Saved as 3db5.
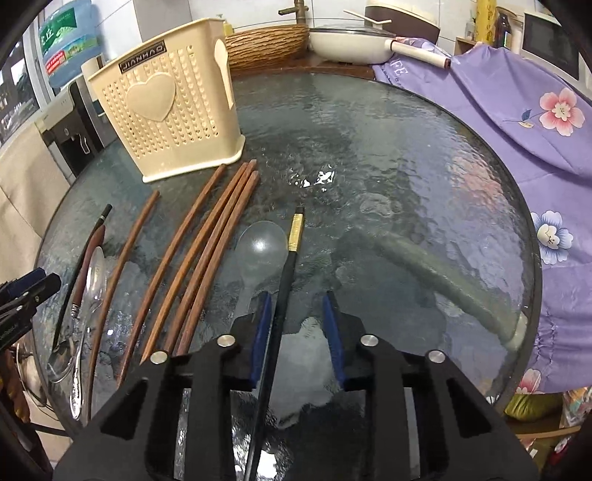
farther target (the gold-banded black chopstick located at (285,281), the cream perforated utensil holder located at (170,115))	The cream perforated utensil holder.
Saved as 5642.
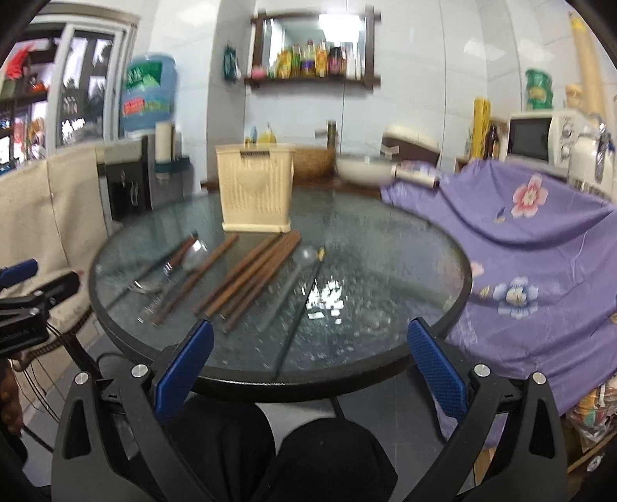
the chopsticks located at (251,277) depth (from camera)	29.6 centimeters.
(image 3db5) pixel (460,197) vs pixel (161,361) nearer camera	Pixel (161,361).
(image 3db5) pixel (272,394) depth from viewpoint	10.2 centimeters.
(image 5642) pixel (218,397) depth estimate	16.2 centimeters.
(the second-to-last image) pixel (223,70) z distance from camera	16.2 centimeters.
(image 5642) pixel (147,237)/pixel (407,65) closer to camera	Pixel (147,237).
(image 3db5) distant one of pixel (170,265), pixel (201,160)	Pixel (201,160).
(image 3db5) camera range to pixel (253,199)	19.2 centimeters.
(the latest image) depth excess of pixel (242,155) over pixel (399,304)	12.4 centimeters.
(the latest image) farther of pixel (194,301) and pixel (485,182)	Pixel (485,182).
